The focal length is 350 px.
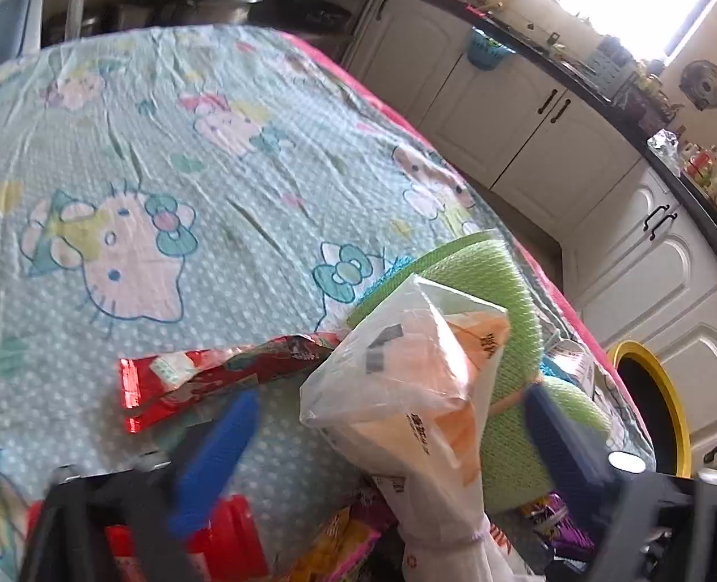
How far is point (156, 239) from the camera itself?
172mm

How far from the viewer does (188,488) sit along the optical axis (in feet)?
0.209

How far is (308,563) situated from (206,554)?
3.7 centimetres

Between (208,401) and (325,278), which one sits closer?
(208,401)

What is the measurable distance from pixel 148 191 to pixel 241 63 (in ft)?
0.819

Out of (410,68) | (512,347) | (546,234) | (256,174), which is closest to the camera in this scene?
(512,347)

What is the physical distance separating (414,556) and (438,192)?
277 mm

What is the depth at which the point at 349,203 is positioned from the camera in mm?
248

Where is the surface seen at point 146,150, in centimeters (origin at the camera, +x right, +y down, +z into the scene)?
(-15.6, -10.2, 20.5)

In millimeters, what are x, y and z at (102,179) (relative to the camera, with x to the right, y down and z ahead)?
(-170, -73, 177)

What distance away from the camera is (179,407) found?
0.403 ft

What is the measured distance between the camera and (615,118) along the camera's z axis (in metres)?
0.951

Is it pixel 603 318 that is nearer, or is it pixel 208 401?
pixel 208 401

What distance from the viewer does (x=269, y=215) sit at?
0.700 feet

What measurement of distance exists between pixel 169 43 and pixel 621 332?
112.7 cm

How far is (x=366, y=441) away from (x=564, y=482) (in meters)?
0.056

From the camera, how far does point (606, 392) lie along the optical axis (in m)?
0.242

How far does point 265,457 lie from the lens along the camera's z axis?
0.133 m

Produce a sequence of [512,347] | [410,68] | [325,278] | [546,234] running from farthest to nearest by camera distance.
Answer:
[546,234], [410,68], [325,278], [512,347]

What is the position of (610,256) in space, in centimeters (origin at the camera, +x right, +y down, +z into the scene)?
(86.3, -12.6, 97.4)

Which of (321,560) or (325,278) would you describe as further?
(325,278)

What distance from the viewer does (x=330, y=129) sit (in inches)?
11.79

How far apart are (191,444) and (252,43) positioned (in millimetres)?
492
